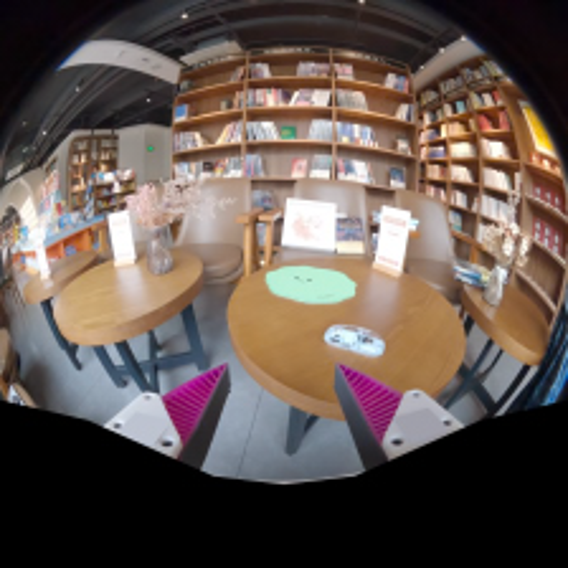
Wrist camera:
Input: Tell me how far it is between the point at 361,150 and the round green mat at pixel 313,285.
Output: The distance is about 2036 mm.
Input: Where along the depth axis is the round wooden table at pixel 318,343, counting from the camera?
Output: Looks like 396 mm.
Input: From where this photo was taken, how far away is the round green mat at pixel 313,285?
Output: It's roughly 599 mm from the lens.
